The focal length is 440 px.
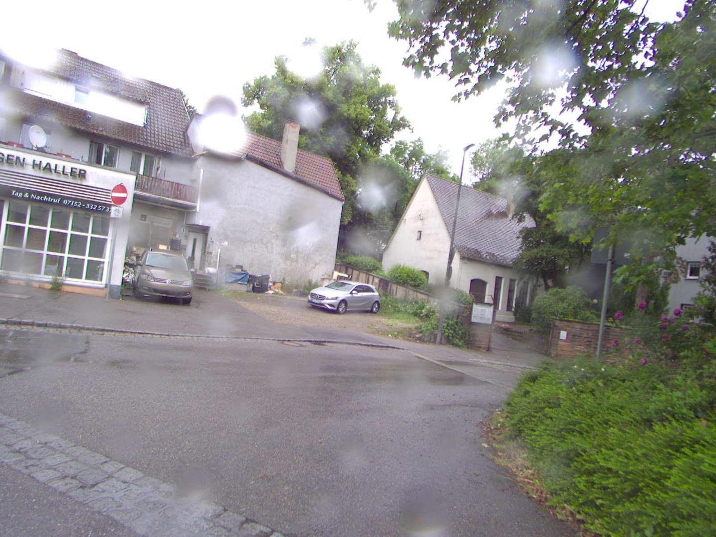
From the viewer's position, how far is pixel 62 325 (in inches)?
312

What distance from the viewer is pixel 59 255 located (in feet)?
40.7

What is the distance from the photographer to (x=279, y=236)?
26.7m

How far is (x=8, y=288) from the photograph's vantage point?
36.8 ft

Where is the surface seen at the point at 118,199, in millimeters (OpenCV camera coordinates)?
(-6690, -1853, 12048)

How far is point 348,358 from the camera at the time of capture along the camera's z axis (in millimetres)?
10437

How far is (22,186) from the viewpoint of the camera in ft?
40.6

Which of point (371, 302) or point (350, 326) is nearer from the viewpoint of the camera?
point (350, 326)

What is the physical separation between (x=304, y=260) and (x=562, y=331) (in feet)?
48.7

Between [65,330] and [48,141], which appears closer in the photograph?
[65,330]

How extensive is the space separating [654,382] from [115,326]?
29.4ft

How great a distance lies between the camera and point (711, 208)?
529cm

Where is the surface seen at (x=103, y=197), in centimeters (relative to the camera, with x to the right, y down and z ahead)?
(-788, -210, 1329)

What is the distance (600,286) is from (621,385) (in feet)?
104

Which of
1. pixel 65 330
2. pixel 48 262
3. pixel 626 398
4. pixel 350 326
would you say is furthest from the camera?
pixel 350 326

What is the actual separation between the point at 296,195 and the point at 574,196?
70.6ft

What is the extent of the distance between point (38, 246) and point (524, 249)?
90.7 feet

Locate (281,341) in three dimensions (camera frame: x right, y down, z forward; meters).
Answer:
(-2.07, 1.89, 11.77)

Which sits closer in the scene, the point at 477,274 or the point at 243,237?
the point at 243,237

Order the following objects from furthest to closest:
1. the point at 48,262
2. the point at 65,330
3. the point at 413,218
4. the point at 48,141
1. the point at 413,218
2. the point at 48,141
3. the point at 48,262
4. the point at 65,330

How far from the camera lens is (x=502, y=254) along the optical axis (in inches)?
1333

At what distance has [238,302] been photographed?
1846 cm

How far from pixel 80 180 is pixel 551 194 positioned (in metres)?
12.9
